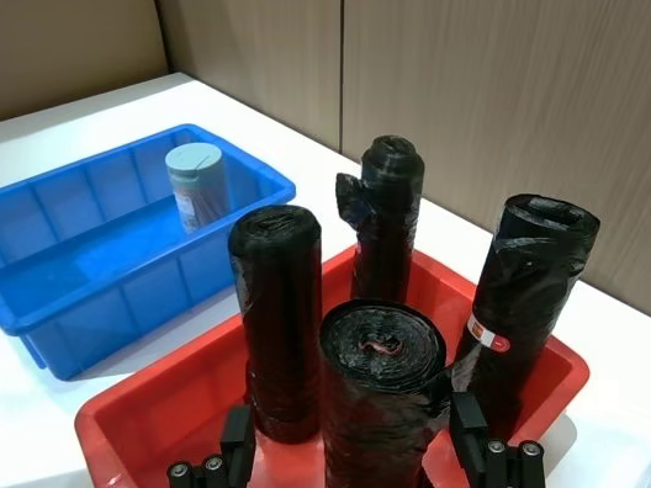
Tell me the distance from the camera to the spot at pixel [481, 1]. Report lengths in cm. 39.8 centimetres
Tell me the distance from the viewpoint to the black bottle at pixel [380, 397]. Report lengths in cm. 16.1 centimetres
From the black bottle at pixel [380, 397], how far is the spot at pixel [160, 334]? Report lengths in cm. 27.4 centimetres
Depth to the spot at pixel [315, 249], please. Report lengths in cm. 23.1 centimetres
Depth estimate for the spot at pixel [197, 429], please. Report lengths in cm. 31.8 centimetres
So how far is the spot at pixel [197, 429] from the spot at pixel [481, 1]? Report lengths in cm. 39.3 centimetres
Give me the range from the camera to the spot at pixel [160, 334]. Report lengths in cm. 38.9 centimetres
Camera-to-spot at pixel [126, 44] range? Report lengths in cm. 76.0 centimetres
